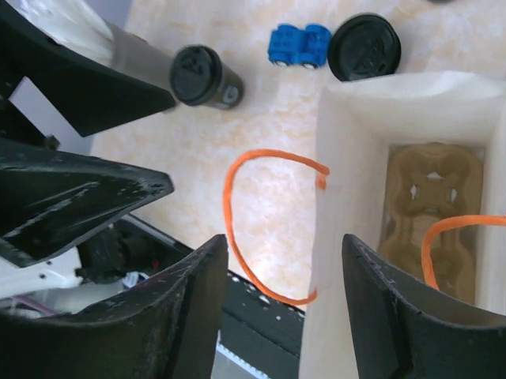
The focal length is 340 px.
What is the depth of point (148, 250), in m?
0.614
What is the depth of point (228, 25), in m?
0.598
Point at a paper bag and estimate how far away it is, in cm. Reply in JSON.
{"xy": [428, 106], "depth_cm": 24.1}
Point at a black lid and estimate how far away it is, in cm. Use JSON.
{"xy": [364, 46], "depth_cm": 45.0}
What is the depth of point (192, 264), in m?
0.104
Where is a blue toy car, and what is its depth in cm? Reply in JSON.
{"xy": [297, 46], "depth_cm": 50.1}
